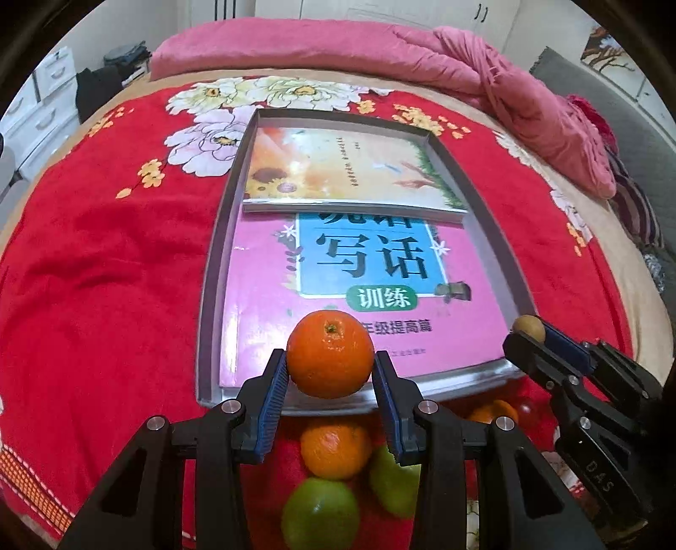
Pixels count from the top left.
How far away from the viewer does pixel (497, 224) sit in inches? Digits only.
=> 7.9
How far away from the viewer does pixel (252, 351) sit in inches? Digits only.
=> 5.7
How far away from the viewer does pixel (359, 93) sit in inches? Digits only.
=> 13.6
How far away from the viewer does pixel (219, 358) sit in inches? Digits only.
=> 5.3
